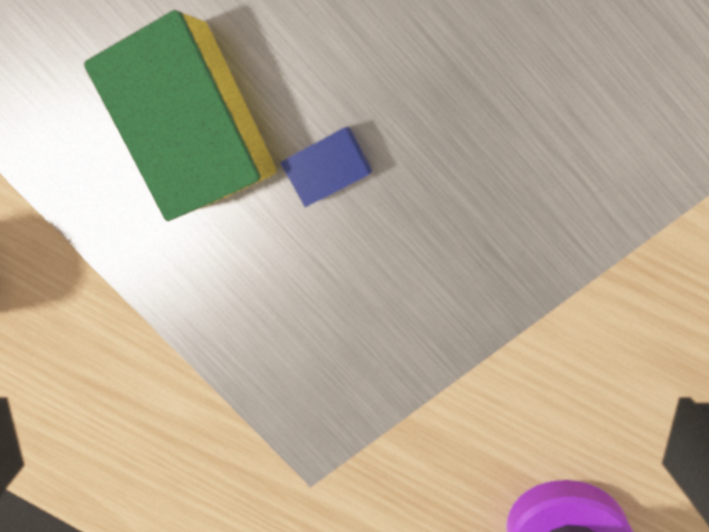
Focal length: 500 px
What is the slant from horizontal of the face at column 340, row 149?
0 degrees
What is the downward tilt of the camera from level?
70 degrees
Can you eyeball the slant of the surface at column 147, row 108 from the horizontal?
0 degrees
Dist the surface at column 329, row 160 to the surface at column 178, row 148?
0.10 meters
